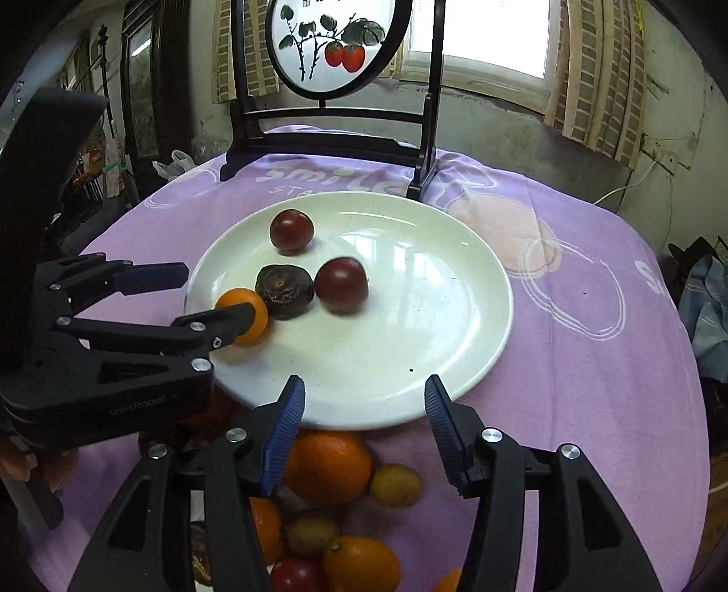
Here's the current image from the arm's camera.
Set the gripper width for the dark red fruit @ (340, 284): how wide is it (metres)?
0.037
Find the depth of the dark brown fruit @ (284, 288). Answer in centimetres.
19.6
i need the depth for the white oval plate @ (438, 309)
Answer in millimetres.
215
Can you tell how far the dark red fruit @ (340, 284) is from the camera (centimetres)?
18.8
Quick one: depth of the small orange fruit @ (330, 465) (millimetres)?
112
